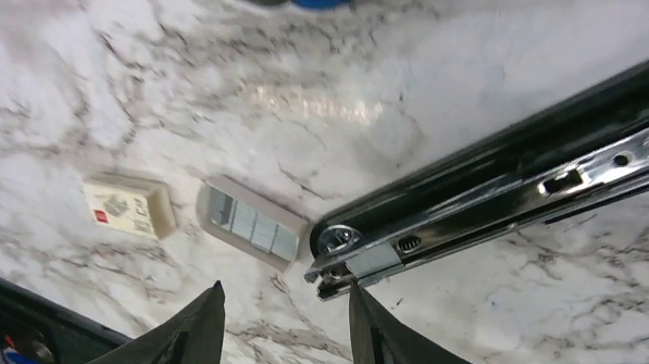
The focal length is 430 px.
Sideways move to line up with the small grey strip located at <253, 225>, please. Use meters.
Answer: Best guess: 0.019m left.
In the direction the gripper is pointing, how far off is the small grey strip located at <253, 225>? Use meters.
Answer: The small grey strip located at <253, 225> is 0.066m ahead.
